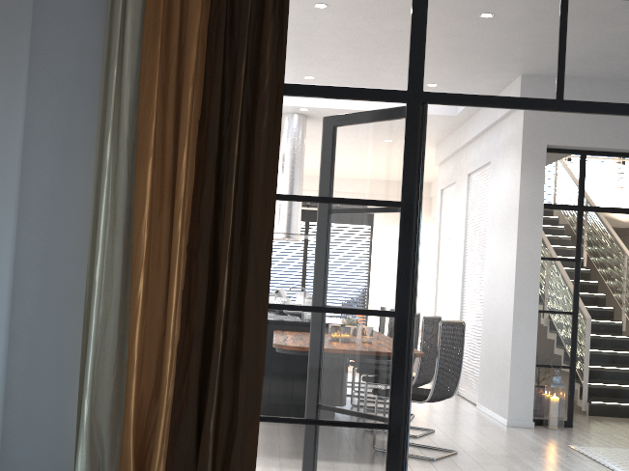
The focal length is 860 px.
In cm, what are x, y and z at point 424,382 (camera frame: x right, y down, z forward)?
(96, 128, 750)

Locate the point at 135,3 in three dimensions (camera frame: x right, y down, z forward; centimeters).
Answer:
(-79, -103, 378)

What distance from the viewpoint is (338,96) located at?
4049mm

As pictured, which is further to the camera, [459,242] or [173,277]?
[459,242]

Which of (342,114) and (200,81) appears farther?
(342,114)

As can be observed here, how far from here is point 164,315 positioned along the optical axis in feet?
12.0

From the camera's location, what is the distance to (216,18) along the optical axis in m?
3.75

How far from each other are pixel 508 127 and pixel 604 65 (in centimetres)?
480

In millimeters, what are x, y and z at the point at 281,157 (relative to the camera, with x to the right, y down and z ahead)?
(-155, -365, 4028)

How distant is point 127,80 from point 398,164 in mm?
1304

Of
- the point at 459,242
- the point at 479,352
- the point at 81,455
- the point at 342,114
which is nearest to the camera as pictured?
the point at 81,455

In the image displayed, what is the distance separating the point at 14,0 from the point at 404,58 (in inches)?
69.5

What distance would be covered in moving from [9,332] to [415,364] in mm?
9162

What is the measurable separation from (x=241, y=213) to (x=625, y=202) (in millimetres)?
5913

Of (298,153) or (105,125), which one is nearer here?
(105,125)

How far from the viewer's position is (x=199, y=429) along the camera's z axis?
3638mm

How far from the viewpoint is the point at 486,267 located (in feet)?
30.8

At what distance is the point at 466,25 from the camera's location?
410cm

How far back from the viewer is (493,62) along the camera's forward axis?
4.10 meters

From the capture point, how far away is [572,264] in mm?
8492

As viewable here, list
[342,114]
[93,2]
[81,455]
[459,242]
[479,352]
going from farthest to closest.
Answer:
[459,242] > [479,352] > [342,114] > [93,2] > [81,455]

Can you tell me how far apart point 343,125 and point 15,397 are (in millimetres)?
1932

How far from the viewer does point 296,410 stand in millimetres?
3963
